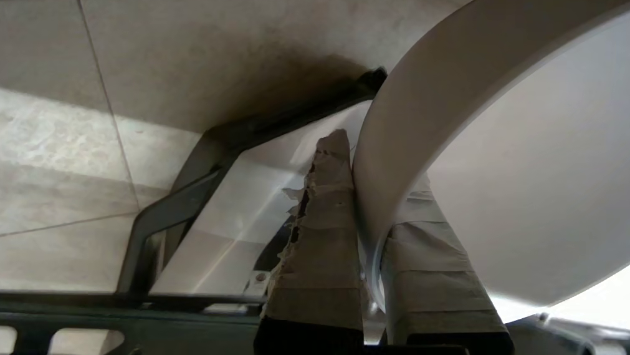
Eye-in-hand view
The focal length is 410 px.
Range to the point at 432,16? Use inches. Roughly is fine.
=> 25
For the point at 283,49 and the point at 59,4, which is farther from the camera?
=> point at 283,49
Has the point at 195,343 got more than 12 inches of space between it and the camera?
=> No
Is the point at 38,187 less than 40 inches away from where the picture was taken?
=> Yes
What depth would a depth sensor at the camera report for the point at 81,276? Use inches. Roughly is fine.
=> 28
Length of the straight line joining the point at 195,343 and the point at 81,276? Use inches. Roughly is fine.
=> 23
